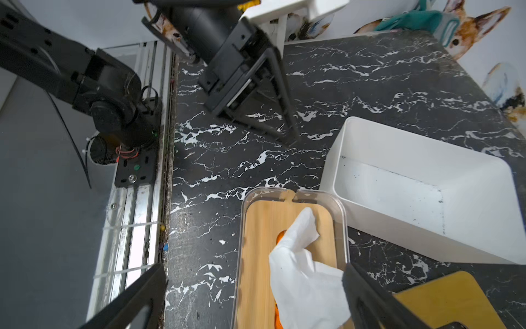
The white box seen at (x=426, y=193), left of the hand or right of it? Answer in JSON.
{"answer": "right"}
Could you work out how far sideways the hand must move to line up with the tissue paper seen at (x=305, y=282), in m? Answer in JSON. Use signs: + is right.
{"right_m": 0.043}
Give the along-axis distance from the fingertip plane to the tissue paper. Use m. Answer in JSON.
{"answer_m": 0.038}
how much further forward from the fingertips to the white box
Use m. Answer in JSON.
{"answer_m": 0.211}
